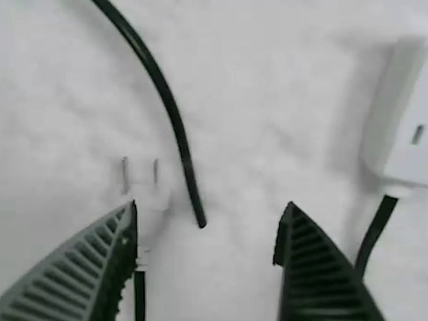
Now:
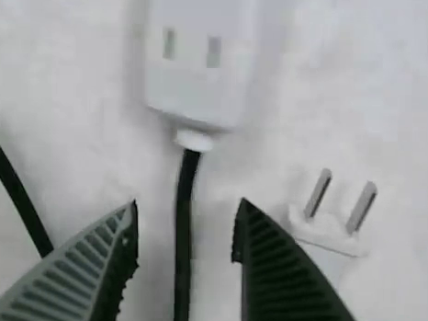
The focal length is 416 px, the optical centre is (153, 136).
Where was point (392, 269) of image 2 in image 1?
out of view
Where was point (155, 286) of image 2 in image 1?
hidden
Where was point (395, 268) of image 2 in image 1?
out of view
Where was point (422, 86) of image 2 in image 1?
out of view
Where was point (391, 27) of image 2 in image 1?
out of view
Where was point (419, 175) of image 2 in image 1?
out of view
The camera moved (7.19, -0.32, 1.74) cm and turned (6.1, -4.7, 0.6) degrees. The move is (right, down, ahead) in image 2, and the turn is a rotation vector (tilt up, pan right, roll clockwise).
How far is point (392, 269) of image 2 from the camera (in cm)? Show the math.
Match in image 1: out of view, so can't triangulate
Depth ≈ 13.2 cm
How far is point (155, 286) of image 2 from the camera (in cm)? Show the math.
Match in image 1: hidden, so can't triangulate
Depth ≈ 14.6 cm
